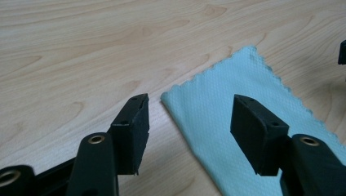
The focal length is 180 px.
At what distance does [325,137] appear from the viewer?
0.529ft

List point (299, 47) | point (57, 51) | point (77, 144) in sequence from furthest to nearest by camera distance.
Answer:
point (299, 47) → point (57, 51) → point (77, 144)

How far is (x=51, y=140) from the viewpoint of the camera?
4.97 inches

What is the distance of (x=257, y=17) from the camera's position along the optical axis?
248 millimetres

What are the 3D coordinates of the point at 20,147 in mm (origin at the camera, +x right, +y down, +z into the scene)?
(-106, 34, 121)

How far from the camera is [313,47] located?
0.231 meters

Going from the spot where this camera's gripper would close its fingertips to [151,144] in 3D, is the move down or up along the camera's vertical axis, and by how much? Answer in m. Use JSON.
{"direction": "down", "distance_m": 0.028}

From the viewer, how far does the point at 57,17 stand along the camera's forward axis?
0.620 feet

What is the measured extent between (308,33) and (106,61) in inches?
10.70

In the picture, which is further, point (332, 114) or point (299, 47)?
point (299, 47)

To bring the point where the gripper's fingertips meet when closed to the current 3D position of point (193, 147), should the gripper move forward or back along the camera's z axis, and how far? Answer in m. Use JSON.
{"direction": "forward", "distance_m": 0.025}

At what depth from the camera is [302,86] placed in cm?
19.3

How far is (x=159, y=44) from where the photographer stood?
0.629ft

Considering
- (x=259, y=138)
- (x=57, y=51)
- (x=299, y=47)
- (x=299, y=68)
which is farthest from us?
(x=299, y=47)

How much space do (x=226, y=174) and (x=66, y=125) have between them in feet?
0.414

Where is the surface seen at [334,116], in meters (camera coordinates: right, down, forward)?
(0.163, 0.018, 0.178)

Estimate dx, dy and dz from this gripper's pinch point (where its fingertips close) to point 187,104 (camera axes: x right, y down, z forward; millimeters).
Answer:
(3, -2, 44)

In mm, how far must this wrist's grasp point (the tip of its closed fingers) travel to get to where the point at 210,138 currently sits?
46

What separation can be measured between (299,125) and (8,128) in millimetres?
239

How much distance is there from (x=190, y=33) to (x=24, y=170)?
0.194 meters

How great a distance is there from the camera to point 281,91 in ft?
0.589

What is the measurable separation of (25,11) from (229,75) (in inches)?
8.80

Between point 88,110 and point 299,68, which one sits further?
point 299,68

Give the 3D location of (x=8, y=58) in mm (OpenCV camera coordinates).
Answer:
(-145, -35, 155)

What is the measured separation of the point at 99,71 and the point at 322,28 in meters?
0.313

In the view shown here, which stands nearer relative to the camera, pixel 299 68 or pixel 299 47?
pixel 299 68

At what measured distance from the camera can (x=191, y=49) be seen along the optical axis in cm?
19.5
